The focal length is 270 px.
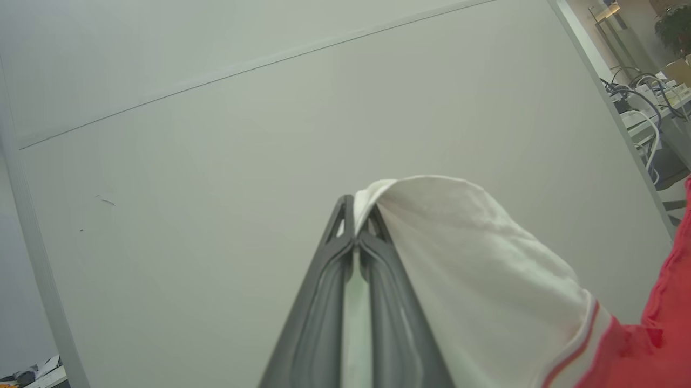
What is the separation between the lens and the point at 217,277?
0.446m

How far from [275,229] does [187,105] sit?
0.925 feet

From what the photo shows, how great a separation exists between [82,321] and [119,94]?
16.69 inches

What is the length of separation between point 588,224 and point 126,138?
91.2 centimetres

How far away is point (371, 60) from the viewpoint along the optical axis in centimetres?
52.0

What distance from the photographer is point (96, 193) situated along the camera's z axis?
46.5cm

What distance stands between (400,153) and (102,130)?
0.563 meters

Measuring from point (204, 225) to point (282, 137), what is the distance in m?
0.204

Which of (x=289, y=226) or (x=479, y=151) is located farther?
(x=479, y=151)

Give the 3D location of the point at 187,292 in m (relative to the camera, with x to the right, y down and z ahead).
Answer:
(-0.271, 0.188, 0.442)

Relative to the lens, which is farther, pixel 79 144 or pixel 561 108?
pixel 561 108

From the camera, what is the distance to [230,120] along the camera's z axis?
47.1 centimetres

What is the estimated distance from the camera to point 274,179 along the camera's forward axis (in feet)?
1.527

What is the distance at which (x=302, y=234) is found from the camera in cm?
46.7

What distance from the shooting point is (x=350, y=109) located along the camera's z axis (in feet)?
1.643

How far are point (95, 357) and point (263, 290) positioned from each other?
1.080 ft

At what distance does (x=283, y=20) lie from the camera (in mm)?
525

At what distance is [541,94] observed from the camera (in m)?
0.541

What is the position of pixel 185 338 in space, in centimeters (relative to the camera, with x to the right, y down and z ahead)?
(-27.2, 26.5, 43.4)

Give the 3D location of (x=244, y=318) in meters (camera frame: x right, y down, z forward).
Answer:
(-0.173, 0.232, 0.444)

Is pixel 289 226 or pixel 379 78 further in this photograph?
pixel 379 78
